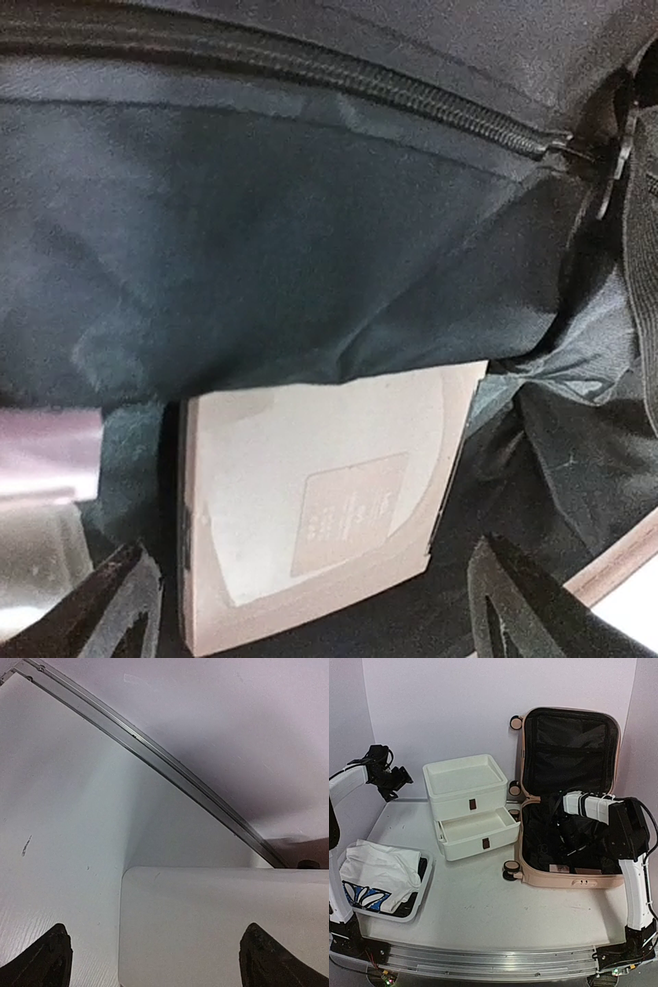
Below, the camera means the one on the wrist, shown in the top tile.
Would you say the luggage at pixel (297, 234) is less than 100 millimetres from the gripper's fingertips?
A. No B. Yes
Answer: B. Yes
